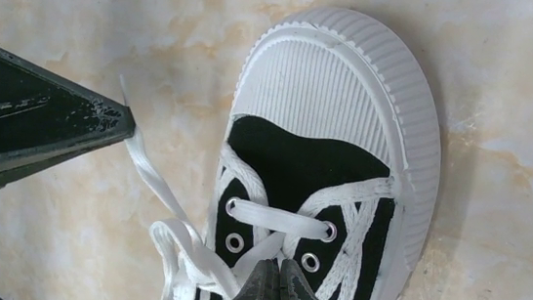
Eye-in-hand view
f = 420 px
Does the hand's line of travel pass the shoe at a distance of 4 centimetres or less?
Yes
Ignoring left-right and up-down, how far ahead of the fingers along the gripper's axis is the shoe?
Counting only the direction the gripper points, the shoe is ahead of the jaw tips by 3.8 centimetres.
